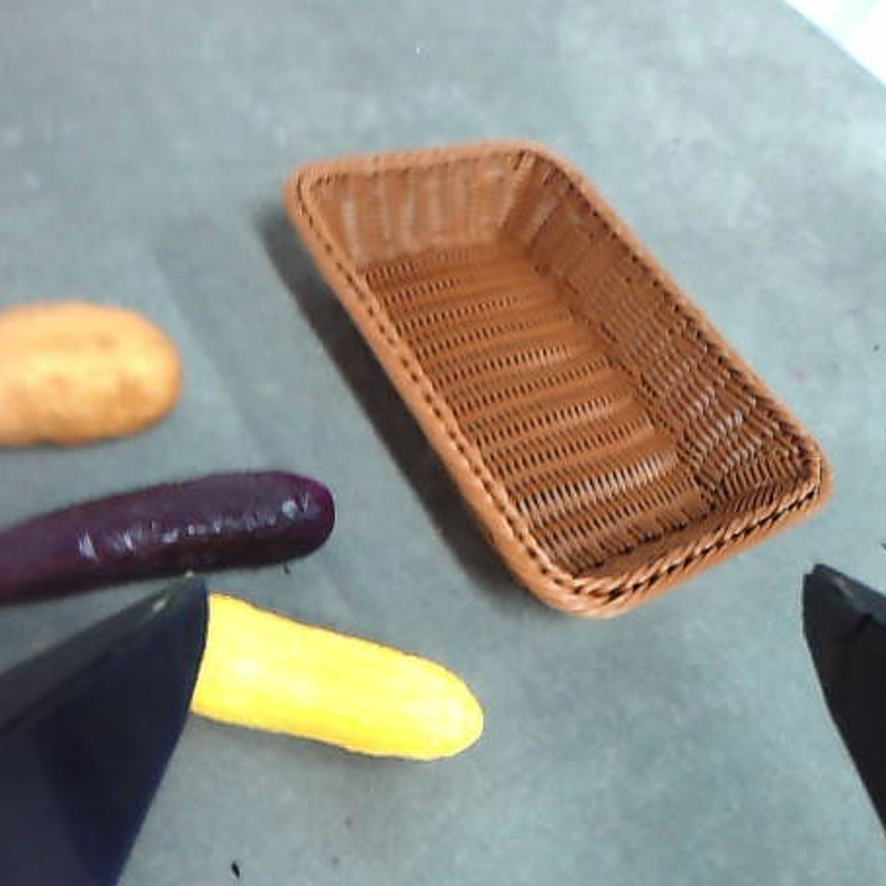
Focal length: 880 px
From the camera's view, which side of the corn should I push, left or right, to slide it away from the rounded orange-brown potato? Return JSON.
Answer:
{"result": "left"}
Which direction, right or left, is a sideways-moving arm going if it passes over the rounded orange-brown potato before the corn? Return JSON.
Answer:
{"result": "right"}
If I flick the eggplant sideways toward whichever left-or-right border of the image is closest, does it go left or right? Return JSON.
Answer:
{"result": "left"}
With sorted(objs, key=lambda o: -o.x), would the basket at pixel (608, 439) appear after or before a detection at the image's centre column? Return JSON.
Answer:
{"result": "before"}
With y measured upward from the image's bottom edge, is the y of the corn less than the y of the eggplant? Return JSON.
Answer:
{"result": "yes"}
